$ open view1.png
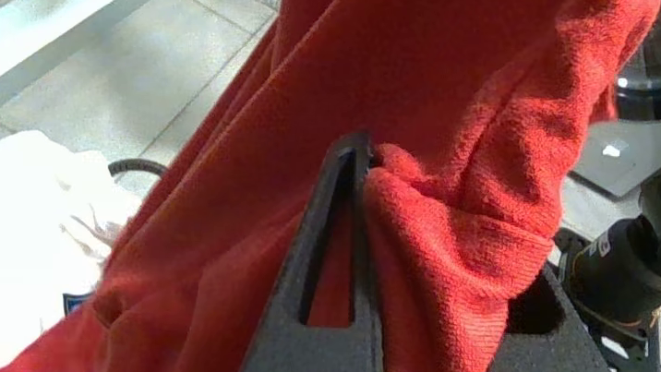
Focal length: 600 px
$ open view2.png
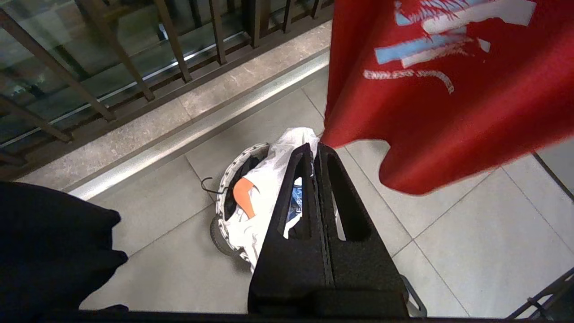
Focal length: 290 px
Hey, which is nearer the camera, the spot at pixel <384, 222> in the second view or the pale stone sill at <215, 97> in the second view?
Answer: pale stone sill at <215, 97> in the second view
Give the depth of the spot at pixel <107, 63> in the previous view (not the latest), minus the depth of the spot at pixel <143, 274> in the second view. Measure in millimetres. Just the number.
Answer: 227
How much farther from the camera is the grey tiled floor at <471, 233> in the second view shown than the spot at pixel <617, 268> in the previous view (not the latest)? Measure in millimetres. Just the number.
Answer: 665
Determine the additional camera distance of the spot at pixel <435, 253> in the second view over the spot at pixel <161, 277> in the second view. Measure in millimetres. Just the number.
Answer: 188
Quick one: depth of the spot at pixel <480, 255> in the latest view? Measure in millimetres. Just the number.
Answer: 1197
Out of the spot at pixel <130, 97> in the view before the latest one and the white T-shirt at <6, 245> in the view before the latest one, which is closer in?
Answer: white T-shirt at <6, 245> in the view before the latest one
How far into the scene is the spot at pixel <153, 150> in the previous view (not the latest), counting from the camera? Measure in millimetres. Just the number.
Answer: 1132
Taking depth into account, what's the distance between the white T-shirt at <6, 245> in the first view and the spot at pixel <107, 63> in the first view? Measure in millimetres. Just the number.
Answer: 737
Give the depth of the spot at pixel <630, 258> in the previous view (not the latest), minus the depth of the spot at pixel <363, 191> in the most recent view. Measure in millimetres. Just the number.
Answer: -674
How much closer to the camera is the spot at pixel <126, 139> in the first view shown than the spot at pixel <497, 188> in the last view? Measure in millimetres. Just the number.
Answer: 178
